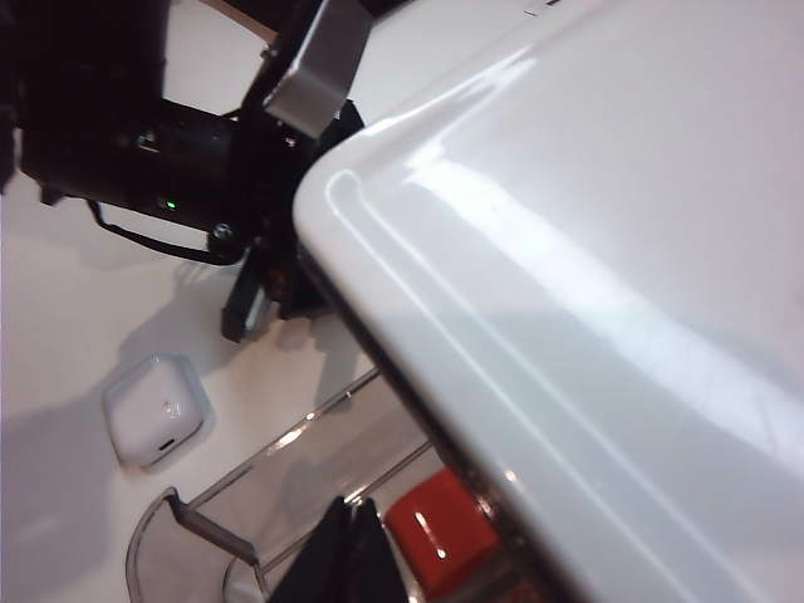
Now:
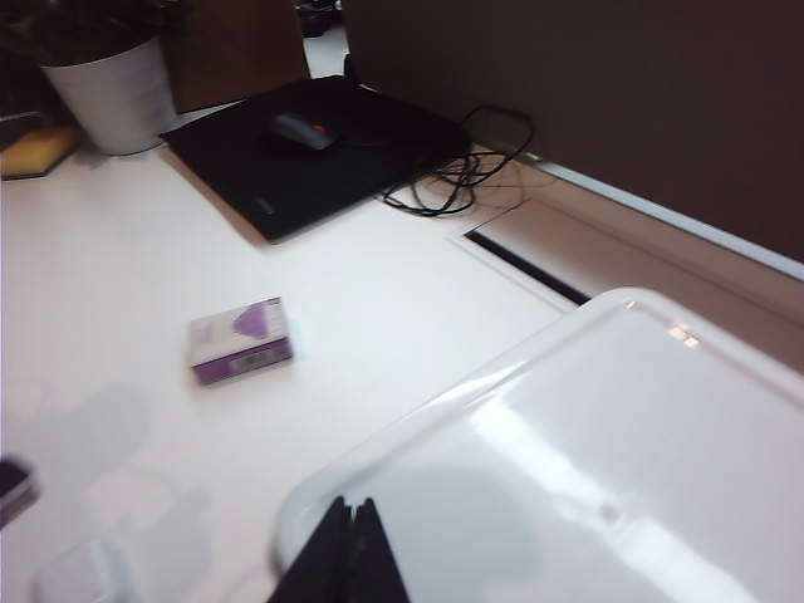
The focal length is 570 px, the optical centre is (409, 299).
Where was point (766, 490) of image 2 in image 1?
out of view
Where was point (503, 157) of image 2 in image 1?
out of view
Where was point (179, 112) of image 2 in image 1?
out of view
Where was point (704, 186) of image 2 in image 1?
out of view
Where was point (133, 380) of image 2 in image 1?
hidden
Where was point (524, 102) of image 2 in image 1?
out of view
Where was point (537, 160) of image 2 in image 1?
out of view
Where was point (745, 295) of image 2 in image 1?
out of view
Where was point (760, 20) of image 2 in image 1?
out of view
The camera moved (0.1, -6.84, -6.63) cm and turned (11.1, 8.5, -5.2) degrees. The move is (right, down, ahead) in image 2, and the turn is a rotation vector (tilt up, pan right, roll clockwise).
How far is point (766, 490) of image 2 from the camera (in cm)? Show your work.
Same point in image 1: out of view, so can't triangulate
Depth by eye ~ 16.6 cm
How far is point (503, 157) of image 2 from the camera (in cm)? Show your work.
Same point in image 1: out of view, so can't triangulate
Depth by eye ~ 67.7 cm
